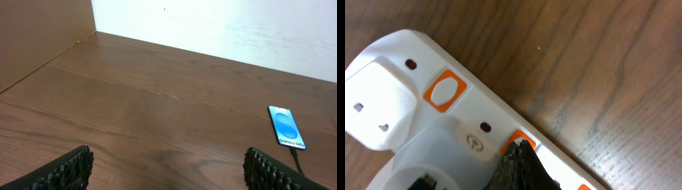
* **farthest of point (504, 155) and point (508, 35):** Point (508, 35).
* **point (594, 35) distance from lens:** 10.5 cm.
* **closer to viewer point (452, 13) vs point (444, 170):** Point (444, 170).
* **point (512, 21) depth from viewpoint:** 10.8 cm.
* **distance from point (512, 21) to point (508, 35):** 0.8 cm.
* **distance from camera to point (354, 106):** 9.6 cm.
